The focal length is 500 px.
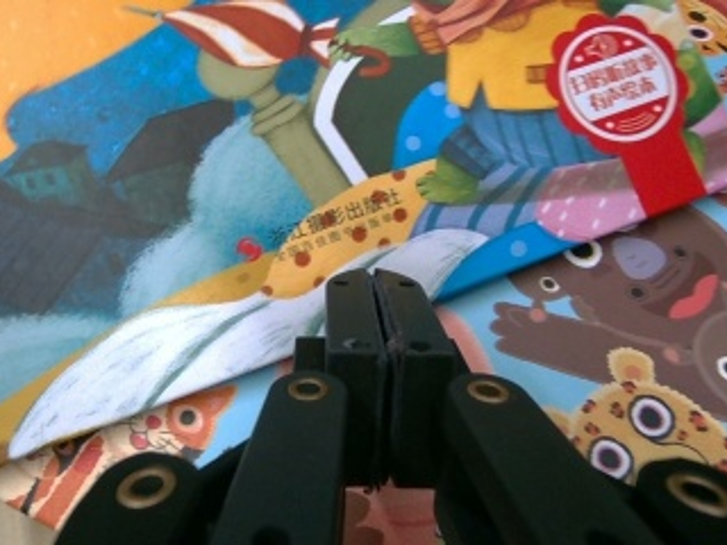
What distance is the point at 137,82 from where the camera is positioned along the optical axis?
11.8 centimetres

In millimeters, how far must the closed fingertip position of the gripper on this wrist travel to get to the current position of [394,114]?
45

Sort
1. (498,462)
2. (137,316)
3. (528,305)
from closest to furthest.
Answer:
1. (498,462)
2. (137,316)
3. (528,305)

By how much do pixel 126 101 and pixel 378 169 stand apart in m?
0.064

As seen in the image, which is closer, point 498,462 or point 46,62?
point 498,462

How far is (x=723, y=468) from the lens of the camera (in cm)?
10.2

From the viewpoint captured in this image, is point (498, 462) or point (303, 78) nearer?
point (498, 462)

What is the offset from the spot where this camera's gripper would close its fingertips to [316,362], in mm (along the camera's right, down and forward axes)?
(-6, 8, -35)

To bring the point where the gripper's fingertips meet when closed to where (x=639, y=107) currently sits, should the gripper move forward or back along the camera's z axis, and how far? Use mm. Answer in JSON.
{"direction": "forward", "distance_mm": 20}

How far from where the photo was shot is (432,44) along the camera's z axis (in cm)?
12.3

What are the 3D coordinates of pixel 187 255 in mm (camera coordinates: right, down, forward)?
(-38, -4, 103)

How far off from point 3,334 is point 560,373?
11.7 cm

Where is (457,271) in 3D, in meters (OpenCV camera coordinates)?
(0.020, 0.000, 0.111)

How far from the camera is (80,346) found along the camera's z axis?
9.3cm

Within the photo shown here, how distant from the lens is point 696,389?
11.0 centimetres

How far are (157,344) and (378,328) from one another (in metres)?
0.045

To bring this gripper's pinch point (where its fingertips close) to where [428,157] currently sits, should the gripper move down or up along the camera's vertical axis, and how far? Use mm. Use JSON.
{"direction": "up", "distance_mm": 33}

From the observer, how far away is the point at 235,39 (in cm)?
12.1

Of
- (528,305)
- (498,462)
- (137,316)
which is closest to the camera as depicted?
(498,462)

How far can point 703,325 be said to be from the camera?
0.117 meters

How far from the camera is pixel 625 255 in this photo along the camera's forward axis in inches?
4.96

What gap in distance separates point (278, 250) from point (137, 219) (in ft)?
0.107

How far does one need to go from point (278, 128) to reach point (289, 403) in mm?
74

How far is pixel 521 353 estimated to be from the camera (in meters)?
0.113

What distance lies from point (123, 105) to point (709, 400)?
147 millimetres

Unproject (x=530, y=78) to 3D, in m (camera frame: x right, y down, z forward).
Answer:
(0.039, -0.046, 0.120)

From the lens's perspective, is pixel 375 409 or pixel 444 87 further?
pixel 444 87
